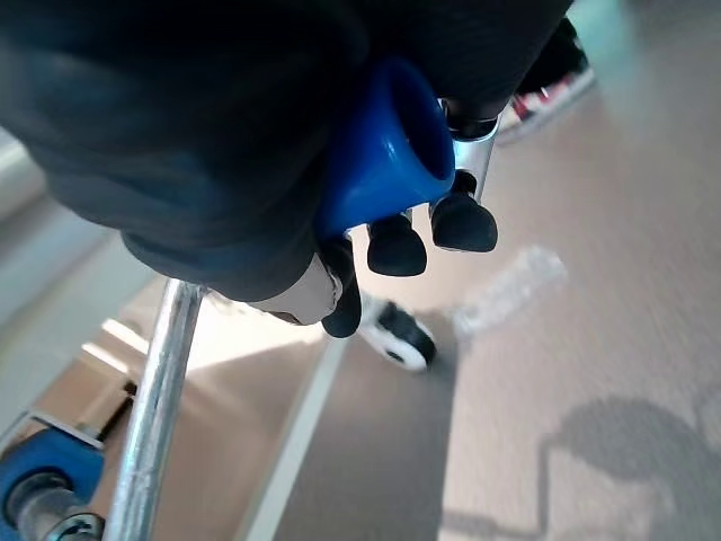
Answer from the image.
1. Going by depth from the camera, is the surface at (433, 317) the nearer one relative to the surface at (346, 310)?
nope
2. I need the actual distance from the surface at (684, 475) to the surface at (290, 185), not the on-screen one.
Taking depth into account, the surface at (684, 475) and the surface at (290, 185) are 0.435 m apart.
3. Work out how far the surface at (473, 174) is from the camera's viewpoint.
From the viewpoint of this photo, the surface at (473, 174) is 0.141 m away.
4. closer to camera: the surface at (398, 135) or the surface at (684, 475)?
Comparing the surface at (398, 135) with the surface at (684, 475), the nearer to the camera is the surface at (398, 135).
